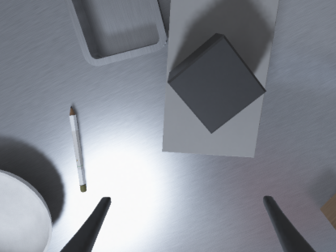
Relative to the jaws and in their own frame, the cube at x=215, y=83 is 1 in right, 1 in up and 3 in forward.
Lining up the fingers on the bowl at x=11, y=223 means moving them 9 in left and 7 in down.
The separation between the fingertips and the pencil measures 10 in.
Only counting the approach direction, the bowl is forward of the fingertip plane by 8 in.
